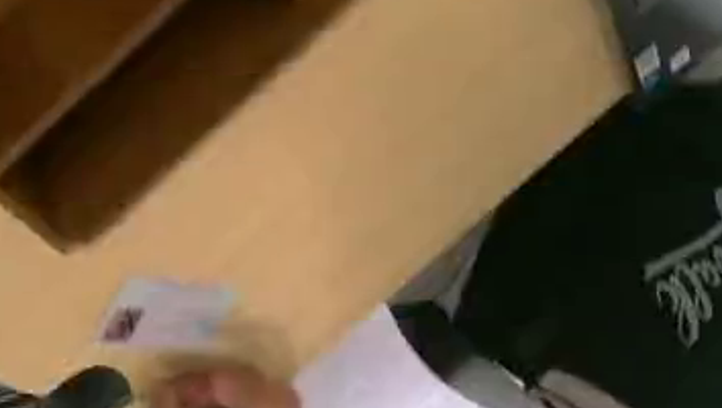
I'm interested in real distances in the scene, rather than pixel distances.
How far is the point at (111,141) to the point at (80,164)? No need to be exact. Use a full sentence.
Taking depth into account, the point at (111,141) and the point at (80,164) are 0.01 m apart.
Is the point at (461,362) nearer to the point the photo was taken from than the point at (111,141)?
no
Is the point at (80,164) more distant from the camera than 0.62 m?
no
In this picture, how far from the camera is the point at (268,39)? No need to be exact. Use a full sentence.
The estimated depth of the point at (268,39) from the camera is 0.24 m.
